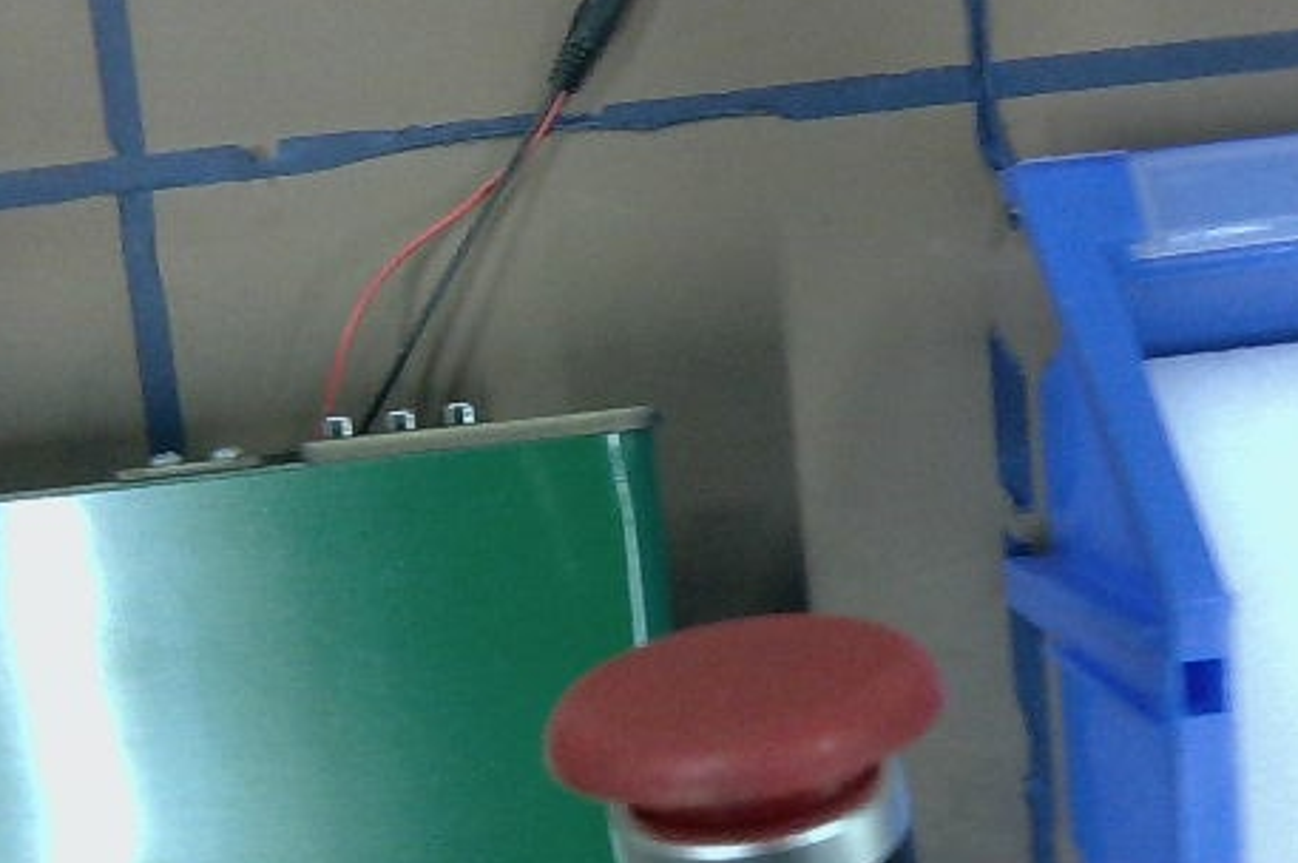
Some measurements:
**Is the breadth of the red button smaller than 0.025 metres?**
No

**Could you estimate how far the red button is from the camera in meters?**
0.129

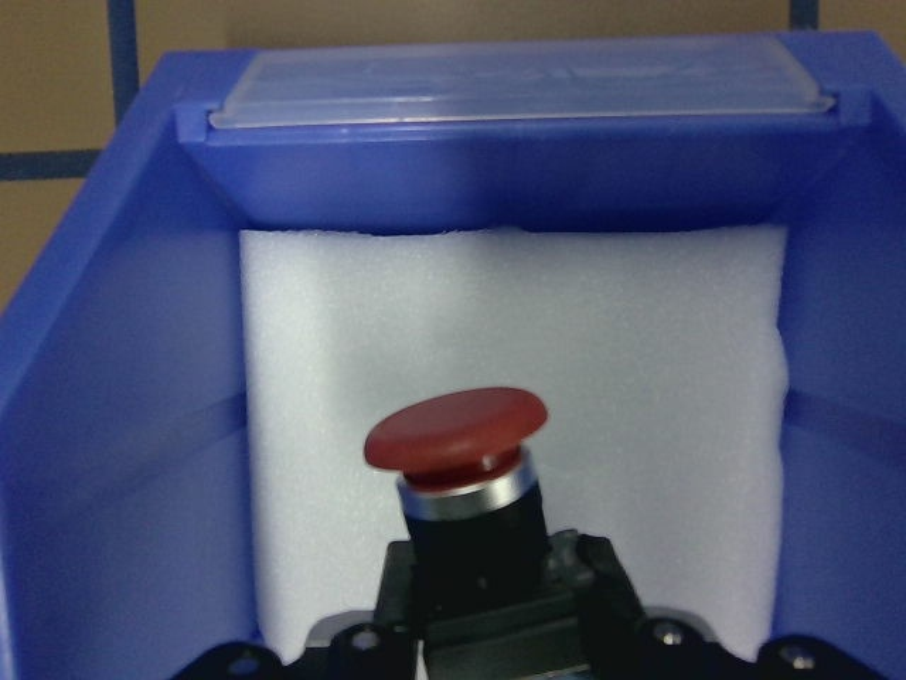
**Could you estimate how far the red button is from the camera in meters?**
0.125

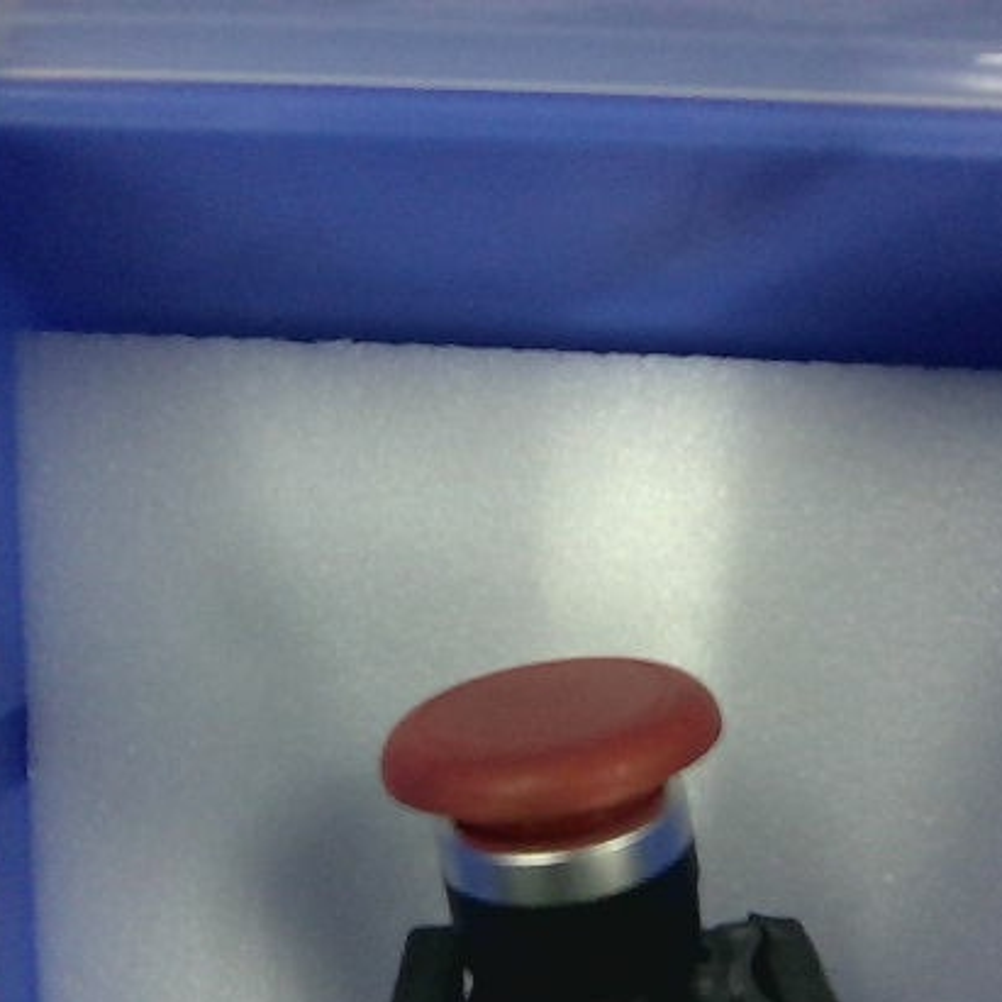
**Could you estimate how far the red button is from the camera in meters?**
0.136

